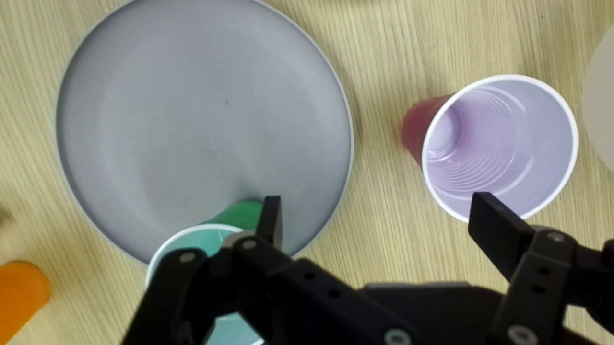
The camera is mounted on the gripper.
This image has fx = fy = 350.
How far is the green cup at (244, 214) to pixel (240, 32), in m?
0.155 meters
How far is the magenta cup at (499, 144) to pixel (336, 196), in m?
0.142 meters
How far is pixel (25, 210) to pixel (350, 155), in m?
0.320 meters
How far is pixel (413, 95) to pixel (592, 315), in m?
0.230 meters
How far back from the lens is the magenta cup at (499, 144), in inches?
10.4 inches
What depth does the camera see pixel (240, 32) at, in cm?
30.1 centimeters
